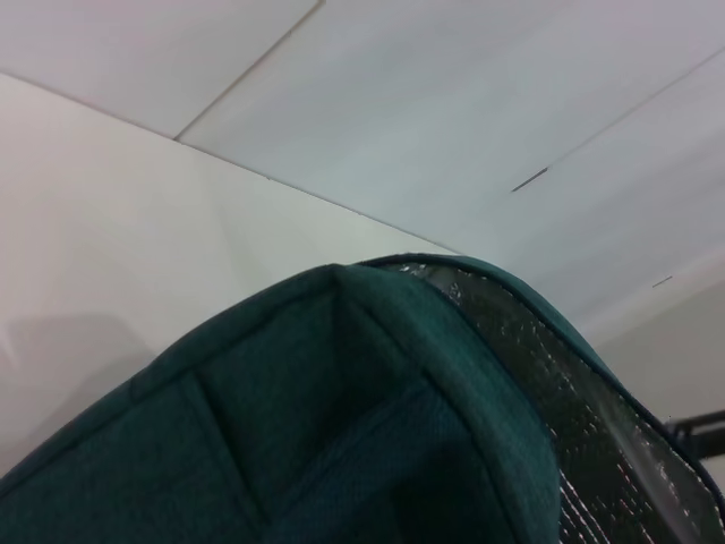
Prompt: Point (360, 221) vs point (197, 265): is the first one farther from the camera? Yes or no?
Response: Yes.

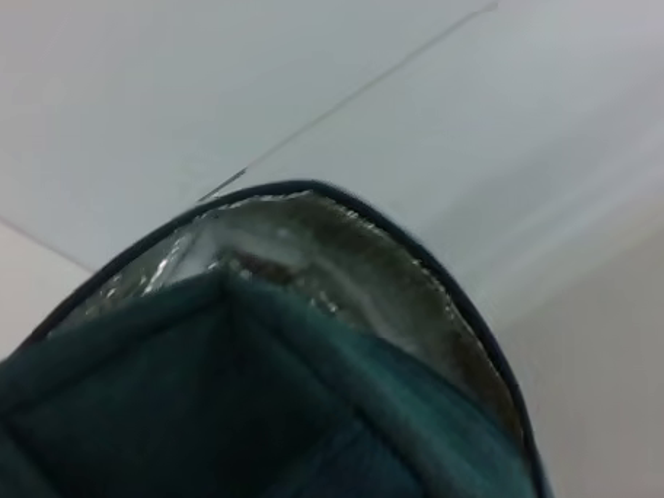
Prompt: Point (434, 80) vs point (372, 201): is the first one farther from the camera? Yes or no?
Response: No.

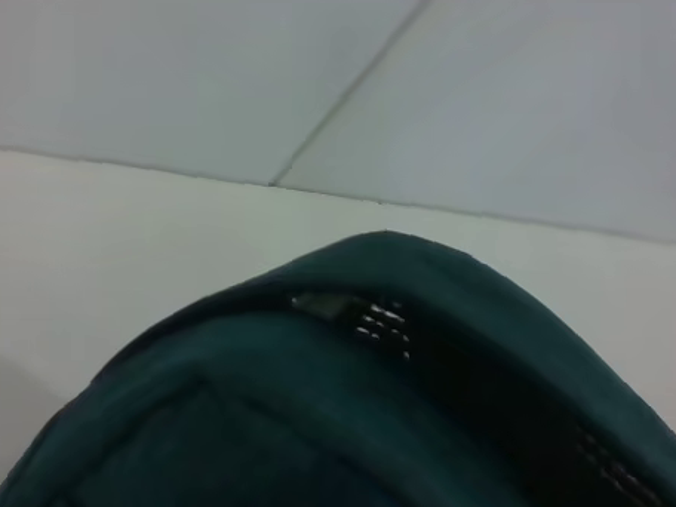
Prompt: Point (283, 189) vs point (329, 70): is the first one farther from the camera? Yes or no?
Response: Yes.

